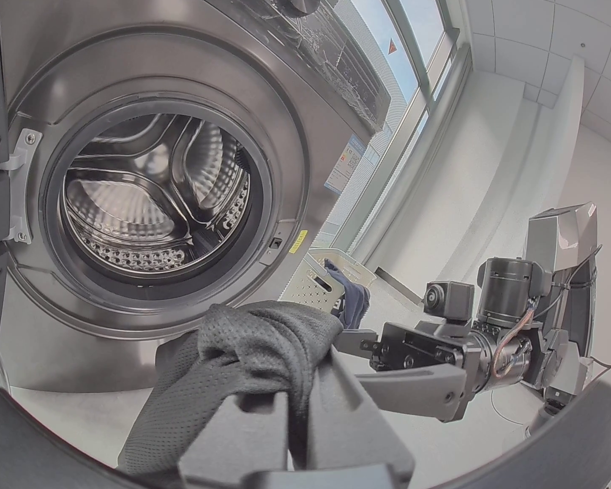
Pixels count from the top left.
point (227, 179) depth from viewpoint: 56.8 cm
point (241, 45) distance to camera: 17.3 cm
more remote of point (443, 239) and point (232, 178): Point (443, 239)
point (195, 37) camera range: 14.3 cm
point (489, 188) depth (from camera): 184.2 cm
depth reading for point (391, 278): 230.6 cm
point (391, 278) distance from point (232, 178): 214.5 cm
